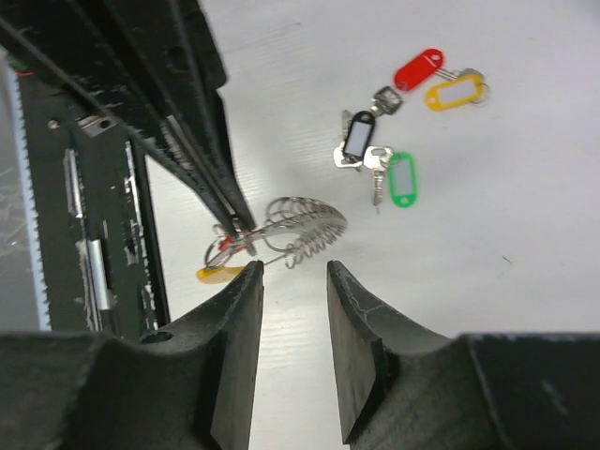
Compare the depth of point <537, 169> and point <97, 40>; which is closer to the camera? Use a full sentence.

Measured from the camera, the closer of point <537, 169> and point <97, 40> is point <97, 40>.

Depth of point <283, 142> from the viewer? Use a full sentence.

Seen from the camera, point <283, 142> lies at a depth of 339 mm.

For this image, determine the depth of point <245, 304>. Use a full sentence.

In this image, the depth of point <245, 304> is roughly 98 mm.

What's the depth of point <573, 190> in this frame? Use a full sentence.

Point <573, 190> has a depth from the camera of 296 mm.

